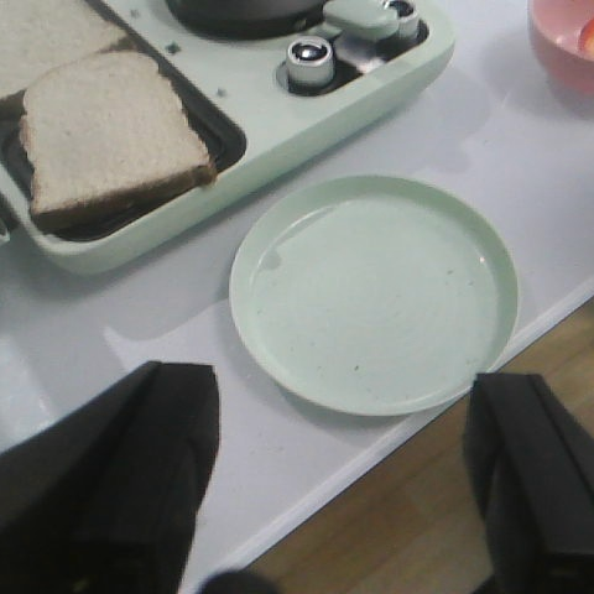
[request] Give me the width of the green plate near (375, 285), please. (in centimeters) Number only.
[reply] 18.3
[request] The green plate near (375, 285) — depth, in centimeters? Number only.
[reply] 40.4
